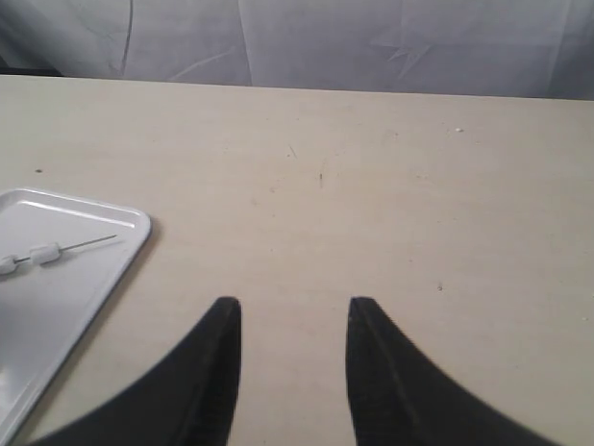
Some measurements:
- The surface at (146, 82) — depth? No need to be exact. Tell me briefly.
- About 688 mm from the camera.
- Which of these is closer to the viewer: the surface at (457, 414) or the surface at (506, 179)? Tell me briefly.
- The surface at (457, 414) sits closer.
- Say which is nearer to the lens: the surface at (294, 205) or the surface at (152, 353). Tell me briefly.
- Looks like the surface at (152, 353).
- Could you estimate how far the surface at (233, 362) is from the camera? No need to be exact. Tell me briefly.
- It's 105 mm away.
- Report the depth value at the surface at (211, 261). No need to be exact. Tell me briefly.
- Approximately 461 mm.
